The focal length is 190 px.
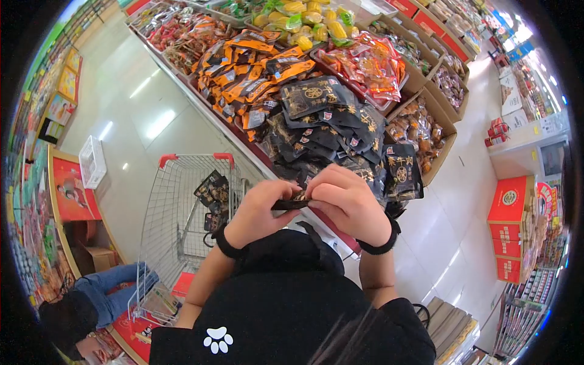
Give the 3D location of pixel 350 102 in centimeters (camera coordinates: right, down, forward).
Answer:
(16.7, -23.3, 46.3)

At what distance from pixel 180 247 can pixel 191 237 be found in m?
0.108

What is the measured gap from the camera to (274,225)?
26.9cm

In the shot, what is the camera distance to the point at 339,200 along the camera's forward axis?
192 mm

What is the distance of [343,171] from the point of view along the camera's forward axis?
21.3cm

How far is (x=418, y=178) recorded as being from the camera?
49.2 centimetres

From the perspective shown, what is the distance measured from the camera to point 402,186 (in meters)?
0.494

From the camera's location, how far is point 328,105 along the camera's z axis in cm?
45.3

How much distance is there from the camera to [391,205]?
0.513 m

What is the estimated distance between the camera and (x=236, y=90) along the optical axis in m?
0.469

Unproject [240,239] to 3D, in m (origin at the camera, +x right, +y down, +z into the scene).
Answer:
(-0.073, 0.077, 0.258)

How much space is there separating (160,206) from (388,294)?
88.7 cm

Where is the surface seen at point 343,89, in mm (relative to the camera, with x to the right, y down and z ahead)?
(152, -279, 471)

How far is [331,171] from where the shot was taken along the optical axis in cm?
21.3

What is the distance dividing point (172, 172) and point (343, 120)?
2.550 ft
